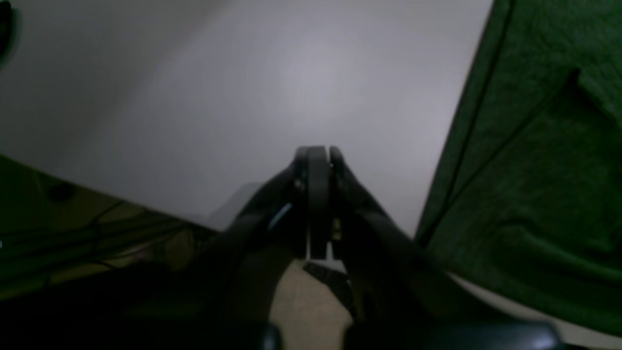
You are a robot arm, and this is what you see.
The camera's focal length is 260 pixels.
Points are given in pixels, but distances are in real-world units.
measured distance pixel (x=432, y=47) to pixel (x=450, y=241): 14.1 centimetres
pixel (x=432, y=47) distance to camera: 19.3 centimetres
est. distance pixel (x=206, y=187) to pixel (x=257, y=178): 4.3 centimetres
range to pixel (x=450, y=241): 18.7 centimetres
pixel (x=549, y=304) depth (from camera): 18.1 centimetres
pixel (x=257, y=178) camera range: 20.7 centimetres
